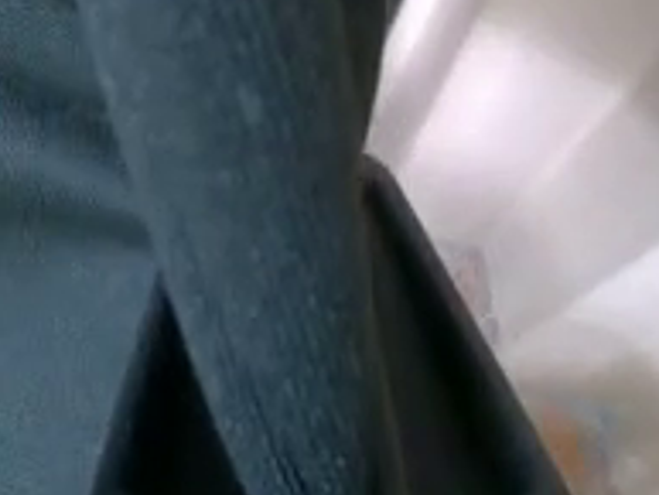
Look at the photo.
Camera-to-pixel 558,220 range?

about 106.6 centimeters

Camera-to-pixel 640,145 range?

about 91.6 centimeters

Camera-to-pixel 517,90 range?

about 98.1 centimeters

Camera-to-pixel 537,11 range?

about 88.5 centimeters

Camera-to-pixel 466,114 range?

about 106.0 centimeters

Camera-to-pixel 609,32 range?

about 84.1 centimeters

